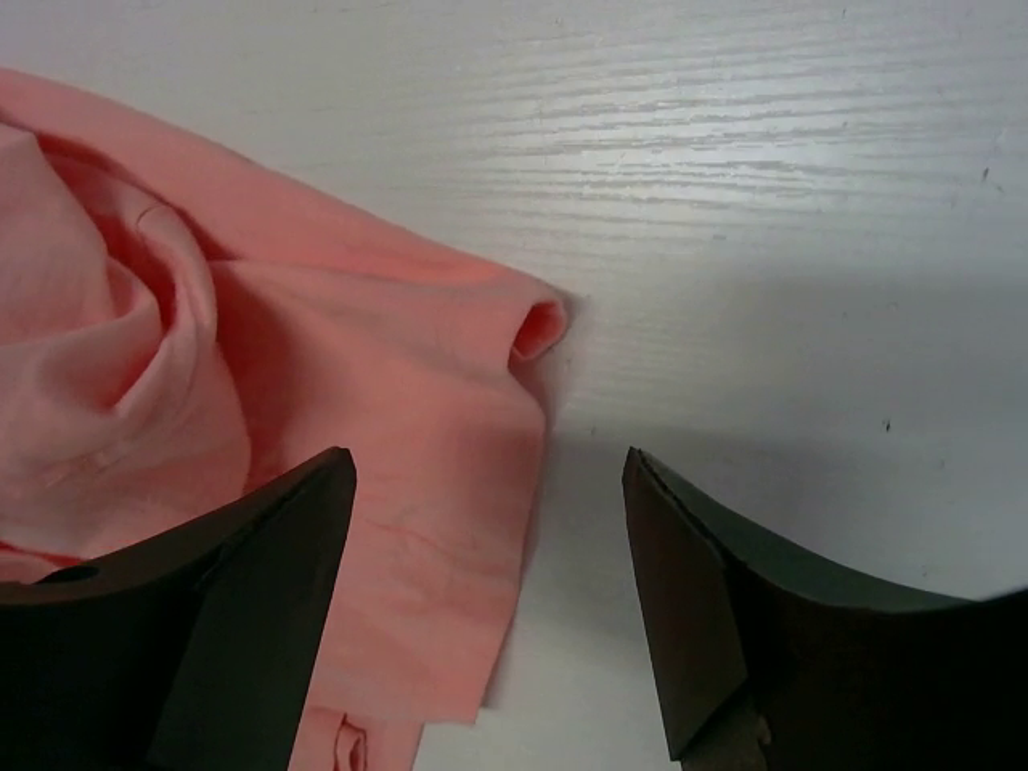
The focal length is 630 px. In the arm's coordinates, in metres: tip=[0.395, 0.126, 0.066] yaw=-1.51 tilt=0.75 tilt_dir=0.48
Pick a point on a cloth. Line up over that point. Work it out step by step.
Cloth: at (212, 322)
Spot straight below the gripper: (555, 414)
Offset right in the image ≈ -0.106 m
Offset up in the image ≈ 0.027 m
Image right, in the arm's axes = (cos(yaw), sin(yaw)) = (cos(-1.51), sin(-1.51)) = (0.061, -0.998)
Image up, in the arm's axes = (-sin(yaw), cos(yaw)) = (0.998, 0.061)
Move = offset right × image right + offset up × image up = -0.106 × (0.061, -0.998) + 0.027 × (0.998, 0.061) = (0.020, 0.107) m
Goal = tip + move = (0.395, 0.126) + (0.020, 0.107) = (0.415, 0.233) m
Length of the move = √(0.020² + 0.107²) = 0.109 m
Lined up already (within 0.02 m)? 0.109 ≥ 0.02, so no
